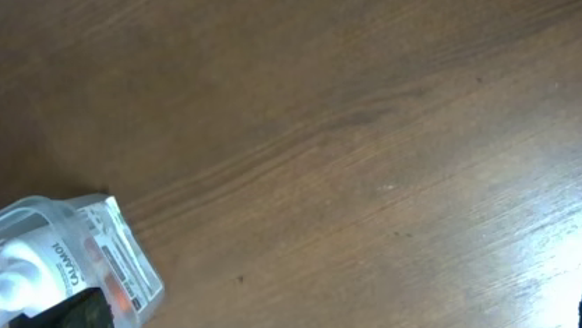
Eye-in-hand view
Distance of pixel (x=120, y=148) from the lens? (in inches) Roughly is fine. I'd estimate 16 inches.
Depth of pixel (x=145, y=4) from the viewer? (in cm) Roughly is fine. Pixel (x=145, y=4) sits about 39 centimetres away.
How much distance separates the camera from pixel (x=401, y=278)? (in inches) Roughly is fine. Approximately 16 inches.
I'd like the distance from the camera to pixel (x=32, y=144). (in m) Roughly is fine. Depth: 0.42 metres.
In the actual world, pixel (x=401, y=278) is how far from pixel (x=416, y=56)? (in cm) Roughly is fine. That's roughly 19 centimetres.
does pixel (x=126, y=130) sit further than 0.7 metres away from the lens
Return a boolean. False
